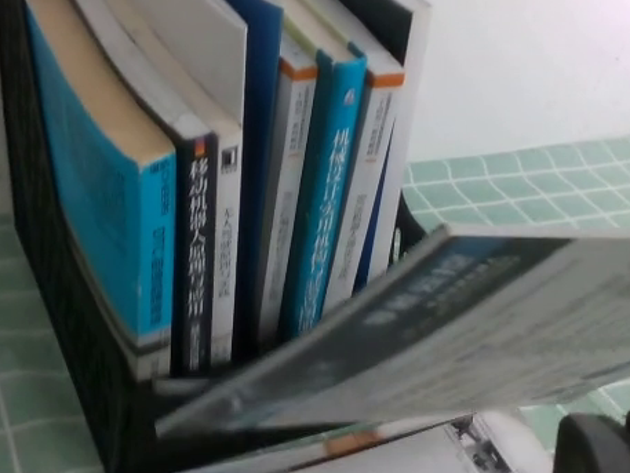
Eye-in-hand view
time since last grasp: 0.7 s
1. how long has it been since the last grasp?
it's been 0.7 seconds since the last grasp.
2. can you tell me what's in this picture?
a row of books and folders in a black holder, with a greyish printed cover or sheet sticking out in front and a plain white background behind.
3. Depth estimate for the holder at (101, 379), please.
48.4 cm
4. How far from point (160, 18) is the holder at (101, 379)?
20.8 cm
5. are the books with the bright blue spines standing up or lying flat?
they're standing upright, leaning a bit.
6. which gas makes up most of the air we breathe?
nitrogen
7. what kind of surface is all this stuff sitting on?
it's a pale green surface with a white grid pattern, like tiles.
